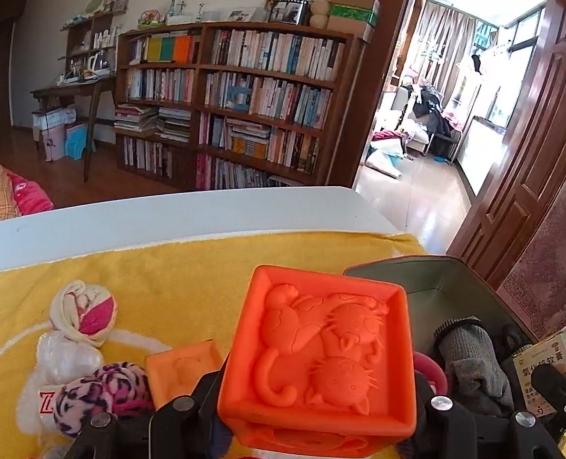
Between the spot at (415, 406) and the spot at (202, 283), the greater distance from the camera belongs to the spot at (202, 283).
The actual distance between the spot at (202, 283) and the spot at (428, 449) is close to 28 centimeters.
In camera coordinates, the spot at (68, 236) has a depth of 35 centimeters.
The front-to-back separation from the spot at (428, 449) back to the spot at (215, 401) is 2 centimeters.
The spot at (293, 101) sits 139 centimeters from the camera.
The spot at (262, 126) sits 152 centimeters from the camera.
